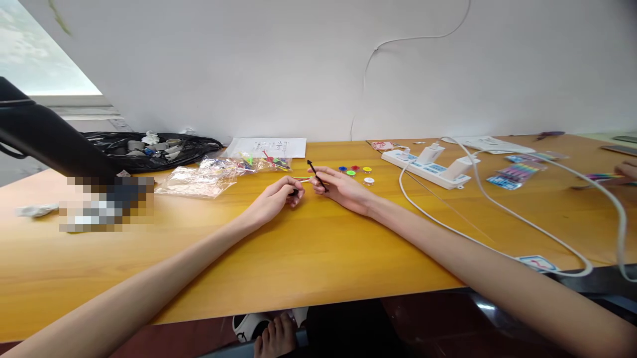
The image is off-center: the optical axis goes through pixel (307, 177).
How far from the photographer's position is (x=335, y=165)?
0.471 meters

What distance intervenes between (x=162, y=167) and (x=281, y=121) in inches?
18.08

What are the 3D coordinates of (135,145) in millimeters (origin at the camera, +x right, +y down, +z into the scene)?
(-538, -132, 492)

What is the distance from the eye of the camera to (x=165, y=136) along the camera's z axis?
54.4cm

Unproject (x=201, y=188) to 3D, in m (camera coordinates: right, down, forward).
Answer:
(-0.246, 0.036, 0.365)

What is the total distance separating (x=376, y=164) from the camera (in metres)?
0.487

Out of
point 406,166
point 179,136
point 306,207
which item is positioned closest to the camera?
point 306,207

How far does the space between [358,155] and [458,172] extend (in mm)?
263

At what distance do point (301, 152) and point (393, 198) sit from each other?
32.8cm

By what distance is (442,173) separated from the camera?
0.386 metres

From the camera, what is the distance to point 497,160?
0.530m

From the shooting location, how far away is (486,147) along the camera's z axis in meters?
0.573

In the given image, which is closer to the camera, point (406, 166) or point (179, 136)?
point (406, 166)

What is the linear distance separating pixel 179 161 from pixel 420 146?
85.0 cm

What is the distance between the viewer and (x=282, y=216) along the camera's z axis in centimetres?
29.8

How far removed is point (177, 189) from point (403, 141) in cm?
77.8

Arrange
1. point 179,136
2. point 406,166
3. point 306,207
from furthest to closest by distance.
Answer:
point 179,136 > point 406,166 > point 306,207

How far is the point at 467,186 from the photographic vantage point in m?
0.379

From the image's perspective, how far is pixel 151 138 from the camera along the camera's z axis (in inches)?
21.00

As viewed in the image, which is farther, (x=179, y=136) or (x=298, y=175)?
(x=179, y=136)

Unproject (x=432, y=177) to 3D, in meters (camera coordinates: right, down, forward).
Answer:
(0.311, 0.002, 0.393)

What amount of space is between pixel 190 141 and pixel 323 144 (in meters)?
0.462
